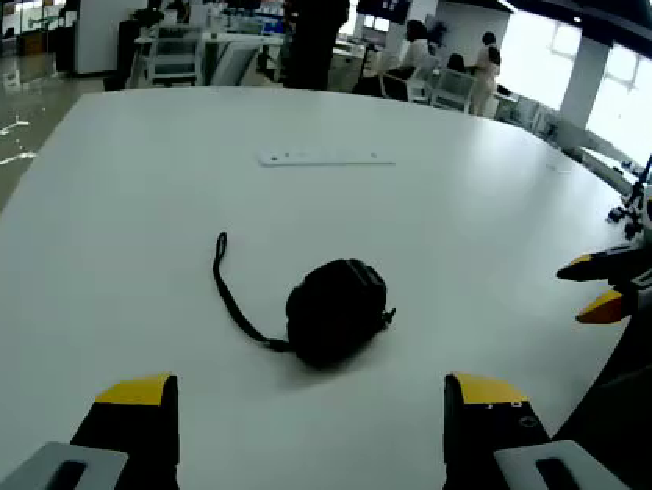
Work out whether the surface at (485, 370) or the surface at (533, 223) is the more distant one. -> The surface at (533, 223).
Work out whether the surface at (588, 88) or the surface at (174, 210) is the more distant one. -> The surface at (588, 88).
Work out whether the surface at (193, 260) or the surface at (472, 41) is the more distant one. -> The surface at (472, 41).
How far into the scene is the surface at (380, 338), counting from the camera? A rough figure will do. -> 32 centimetres.
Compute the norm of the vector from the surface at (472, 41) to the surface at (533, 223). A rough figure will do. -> 665 centimetres.
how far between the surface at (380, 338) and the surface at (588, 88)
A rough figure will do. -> 579 centimetres.
